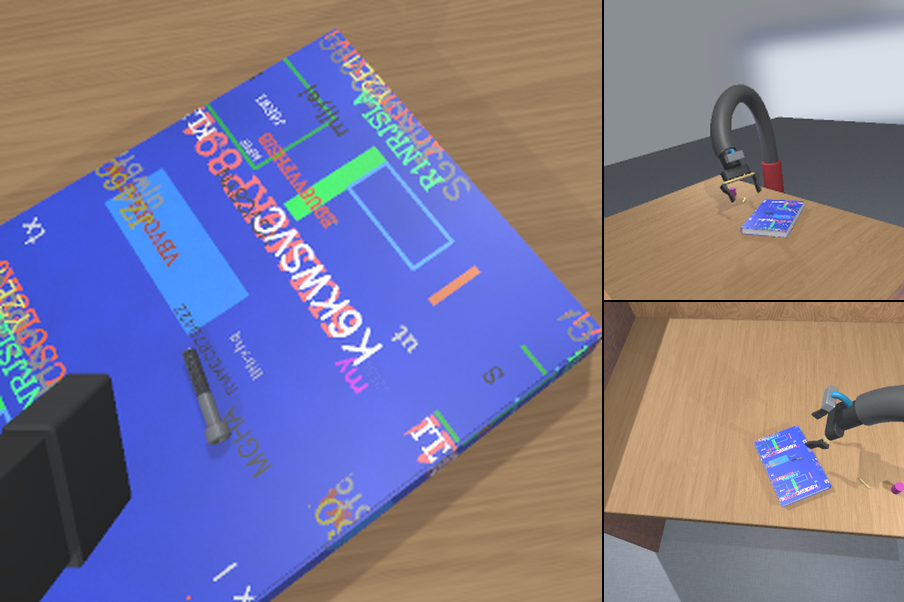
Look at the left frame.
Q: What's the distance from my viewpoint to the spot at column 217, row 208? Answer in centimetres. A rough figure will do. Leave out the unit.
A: 21
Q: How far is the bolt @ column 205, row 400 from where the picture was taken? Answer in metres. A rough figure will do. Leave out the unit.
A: 0.18
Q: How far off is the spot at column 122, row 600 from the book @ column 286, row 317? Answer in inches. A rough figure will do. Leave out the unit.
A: 3
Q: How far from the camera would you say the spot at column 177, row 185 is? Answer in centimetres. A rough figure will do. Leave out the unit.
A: 22
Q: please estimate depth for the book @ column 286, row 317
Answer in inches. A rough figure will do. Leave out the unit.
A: 8
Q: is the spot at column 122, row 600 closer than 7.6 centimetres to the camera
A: nope
